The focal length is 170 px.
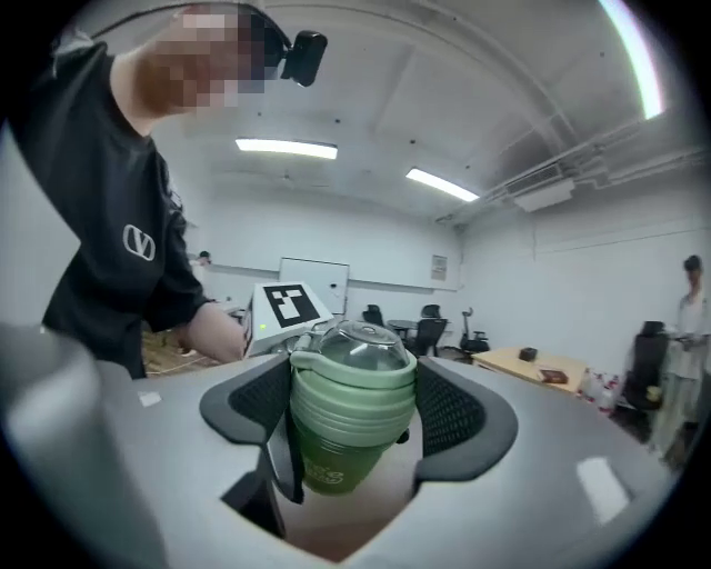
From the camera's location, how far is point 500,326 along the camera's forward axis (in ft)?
8.44

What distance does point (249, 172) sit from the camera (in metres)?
2.77

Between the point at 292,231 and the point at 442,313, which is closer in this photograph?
the point at 292,231

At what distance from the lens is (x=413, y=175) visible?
1.93 m

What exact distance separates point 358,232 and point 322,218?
76.6 centimetres

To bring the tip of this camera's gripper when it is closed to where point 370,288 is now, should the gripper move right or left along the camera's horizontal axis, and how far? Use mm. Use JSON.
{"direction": "right", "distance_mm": 343}

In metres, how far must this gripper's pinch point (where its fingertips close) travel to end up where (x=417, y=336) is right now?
2.21

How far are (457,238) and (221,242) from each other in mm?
5336

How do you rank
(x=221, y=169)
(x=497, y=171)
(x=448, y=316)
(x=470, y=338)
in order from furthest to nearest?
(x=448, y=316), (x=470, y=338), (x=221, y=169), (x=497, y=171)

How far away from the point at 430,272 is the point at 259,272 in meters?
3.61

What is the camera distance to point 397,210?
3.51 m

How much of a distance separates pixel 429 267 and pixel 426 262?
0.442 feet

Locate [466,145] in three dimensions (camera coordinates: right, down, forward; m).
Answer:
(1.618, -1.918, 1.772)

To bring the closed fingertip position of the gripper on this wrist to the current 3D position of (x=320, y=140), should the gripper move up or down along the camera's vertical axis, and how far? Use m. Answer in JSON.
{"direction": "up", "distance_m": 2.119}

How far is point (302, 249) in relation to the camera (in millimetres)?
3095

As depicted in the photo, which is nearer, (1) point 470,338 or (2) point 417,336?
(2) point 417,336

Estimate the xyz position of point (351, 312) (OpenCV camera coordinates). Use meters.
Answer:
(-0.049, 0.701, 3.292)

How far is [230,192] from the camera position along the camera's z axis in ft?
9.15

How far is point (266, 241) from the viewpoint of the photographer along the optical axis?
9.681 feet

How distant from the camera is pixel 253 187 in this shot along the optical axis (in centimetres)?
289.3

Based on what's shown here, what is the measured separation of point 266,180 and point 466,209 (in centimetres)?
413.4

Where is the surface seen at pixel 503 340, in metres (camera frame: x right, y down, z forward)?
(2.831, 1.193, 2.436)

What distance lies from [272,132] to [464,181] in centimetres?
332.5

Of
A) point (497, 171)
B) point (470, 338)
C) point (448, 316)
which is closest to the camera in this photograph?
point (497, 171)

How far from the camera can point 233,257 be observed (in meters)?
2.81

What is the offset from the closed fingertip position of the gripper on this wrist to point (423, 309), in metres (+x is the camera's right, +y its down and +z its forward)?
(0.935, 0.371, 2.008)
